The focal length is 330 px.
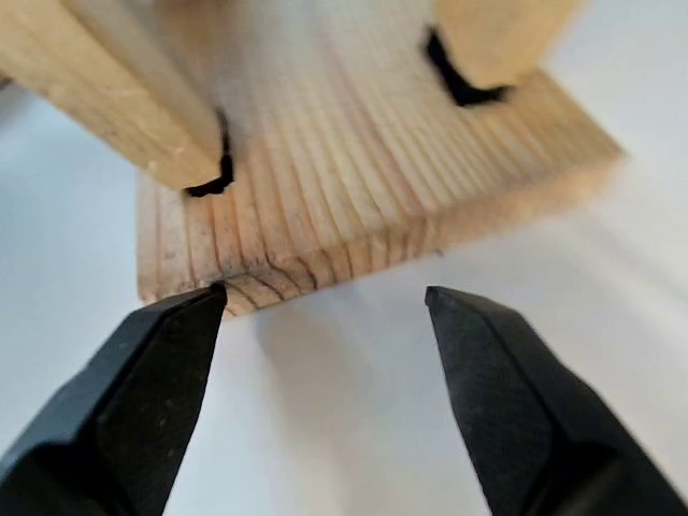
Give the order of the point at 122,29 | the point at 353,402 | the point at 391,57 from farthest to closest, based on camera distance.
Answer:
1. the point at 391,57
2. the point at 353,402
3. the point at 122,29

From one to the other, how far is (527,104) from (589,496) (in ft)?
0.406

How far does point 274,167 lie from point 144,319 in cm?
7.2

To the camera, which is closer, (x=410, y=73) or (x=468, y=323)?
(x=468, y=323)

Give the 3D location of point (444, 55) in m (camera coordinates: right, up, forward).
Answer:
(0.041, 0.086, 0.127)

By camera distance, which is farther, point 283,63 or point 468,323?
point 283,63

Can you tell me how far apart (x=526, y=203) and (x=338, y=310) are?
2.94 inches

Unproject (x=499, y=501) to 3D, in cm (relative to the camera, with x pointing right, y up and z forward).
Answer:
(3.1, -4.3, 6.3)

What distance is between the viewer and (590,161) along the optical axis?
0.108 meters

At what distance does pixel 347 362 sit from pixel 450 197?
64 millimetres

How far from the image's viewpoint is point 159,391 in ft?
0.215

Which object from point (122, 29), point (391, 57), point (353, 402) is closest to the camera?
point (122, 29)

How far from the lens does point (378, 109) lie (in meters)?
0.126

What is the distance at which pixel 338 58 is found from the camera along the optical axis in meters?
0.142

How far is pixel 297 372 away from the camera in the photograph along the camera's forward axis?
4.20 inches

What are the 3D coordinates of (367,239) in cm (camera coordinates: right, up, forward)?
(0.9, 1.2, 10.5)

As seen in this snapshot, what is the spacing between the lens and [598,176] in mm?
113

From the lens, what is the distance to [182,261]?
0.106 m

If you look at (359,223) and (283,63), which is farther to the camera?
(283,63)

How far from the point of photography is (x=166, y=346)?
0.224 feet

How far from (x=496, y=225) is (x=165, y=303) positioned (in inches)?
4.28

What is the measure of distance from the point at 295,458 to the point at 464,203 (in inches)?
3.72

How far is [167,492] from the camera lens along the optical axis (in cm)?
6.8
